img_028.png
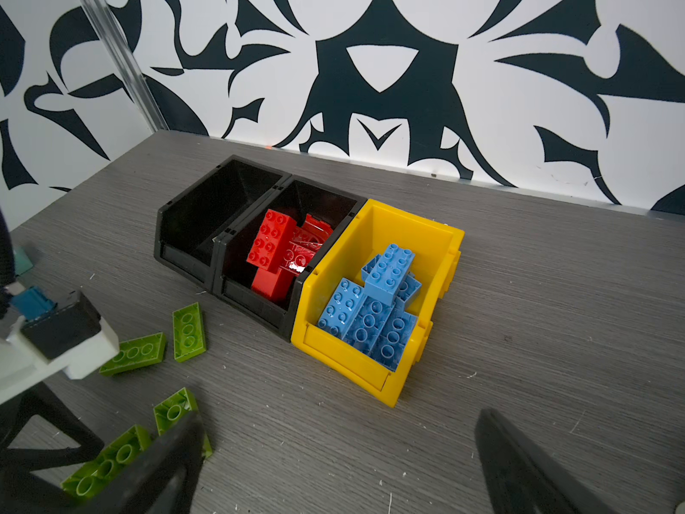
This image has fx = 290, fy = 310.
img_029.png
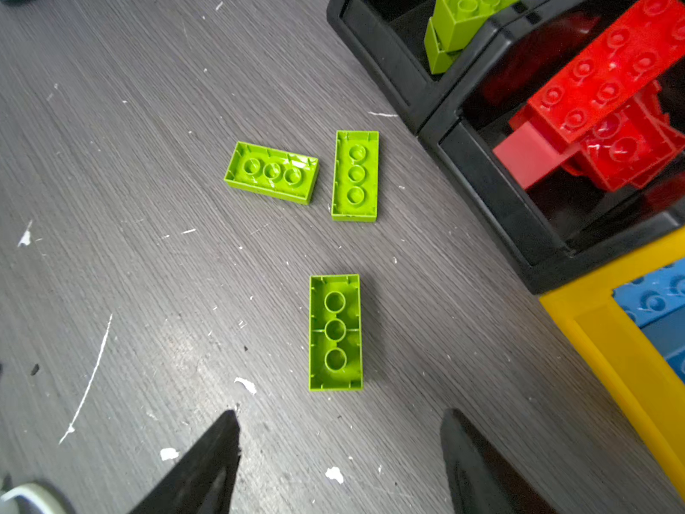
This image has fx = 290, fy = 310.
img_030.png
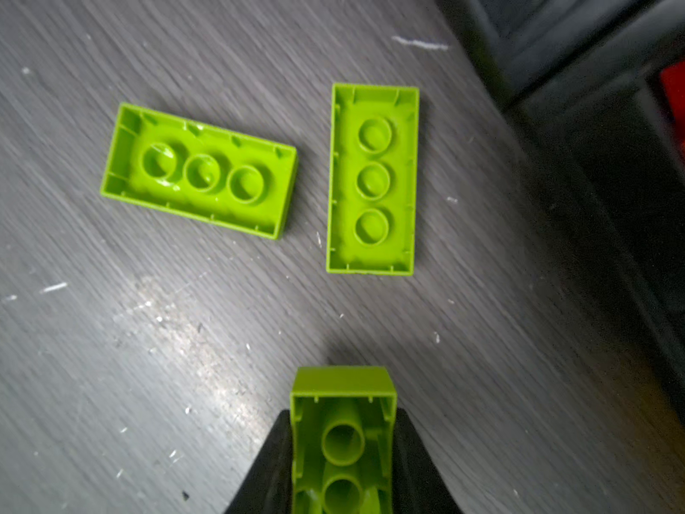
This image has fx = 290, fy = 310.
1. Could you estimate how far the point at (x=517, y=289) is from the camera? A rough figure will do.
Around 12cm
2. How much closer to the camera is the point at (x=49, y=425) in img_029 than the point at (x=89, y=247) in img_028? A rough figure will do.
28cm
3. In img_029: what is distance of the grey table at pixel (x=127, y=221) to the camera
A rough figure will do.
Around 22cm
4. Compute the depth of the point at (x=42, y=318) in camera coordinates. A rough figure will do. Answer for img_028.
Around 18cm
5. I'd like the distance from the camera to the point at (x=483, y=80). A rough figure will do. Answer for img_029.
Around 16cm
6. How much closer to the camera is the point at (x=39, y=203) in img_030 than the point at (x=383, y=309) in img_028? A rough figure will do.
19cm
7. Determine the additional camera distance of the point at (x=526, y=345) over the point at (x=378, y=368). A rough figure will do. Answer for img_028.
Around 5cm
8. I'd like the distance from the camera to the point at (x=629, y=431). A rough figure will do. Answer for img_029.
Around 17cm
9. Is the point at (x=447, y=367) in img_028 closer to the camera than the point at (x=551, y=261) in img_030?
No
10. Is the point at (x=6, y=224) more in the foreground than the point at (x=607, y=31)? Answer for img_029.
No
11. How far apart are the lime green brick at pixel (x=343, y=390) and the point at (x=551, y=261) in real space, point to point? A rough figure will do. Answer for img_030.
Around 10cm
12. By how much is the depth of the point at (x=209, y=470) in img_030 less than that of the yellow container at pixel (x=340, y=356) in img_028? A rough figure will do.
17cm
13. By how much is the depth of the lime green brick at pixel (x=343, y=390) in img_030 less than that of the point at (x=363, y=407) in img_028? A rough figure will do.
20cm
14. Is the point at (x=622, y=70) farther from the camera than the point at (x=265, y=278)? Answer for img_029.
No
